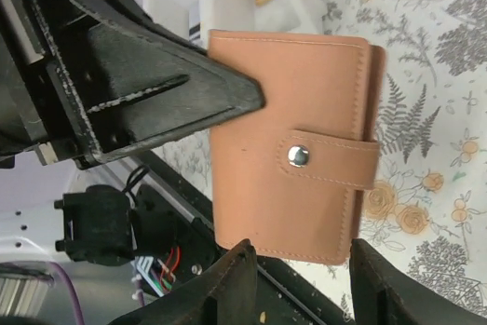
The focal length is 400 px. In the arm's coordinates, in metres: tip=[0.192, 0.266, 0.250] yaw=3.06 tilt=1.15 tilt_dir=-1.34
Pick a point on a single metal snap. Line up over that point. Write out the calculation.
Single metal snap: pixel (299, 156)
Where the gripper would land: (465, 259)
Gap right in the image ≈ -0.016 m
Gap up in the image ≈ 0.043 m
Image right, in the arm's axes = (cos(yaw), sin(yaw)) = (cos(3.06), sin(3.06)) = (-0.997, 0.082)
Image up, in the arm's axes = (-sin(yaw), cos(yaw)) = (-0.082, -0.997)
Move = gap right × image right + gap up × image up = -0.016 × (-0.997, 0.082) + 0.043 × (-0.082, -0.997) = (0.012, -0.044) m
Goal = tip + move = (0.192, 0.266) + (0.012, -0.044) = (0.204, 0.222) m
Distance to move = √(0.012² + (-0.044)²) = 0.046 m
Lined up before the move (within 0.02 m)? 0.046 ≥ 0.02, so no
